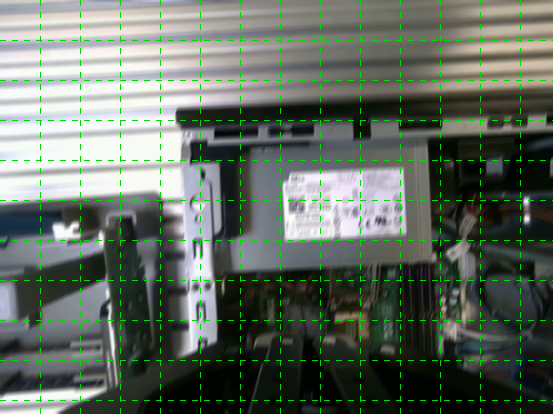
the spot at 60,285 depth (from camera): 28.8 cm
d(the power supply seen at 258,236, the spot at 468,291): 27.8 cm
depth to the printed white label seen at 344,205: 21.6 cm
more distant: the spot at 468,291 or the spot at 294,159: the spot at 468,291
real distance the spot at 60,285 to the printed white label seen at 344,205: 24.7 cm
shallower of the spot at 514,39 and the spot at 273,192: the spot at 273,192
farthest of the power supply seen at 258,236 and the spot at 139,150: the spot at 139,150
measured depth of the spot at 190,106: 36.8 cm
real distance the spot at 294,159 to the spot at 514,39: 32.2 cm
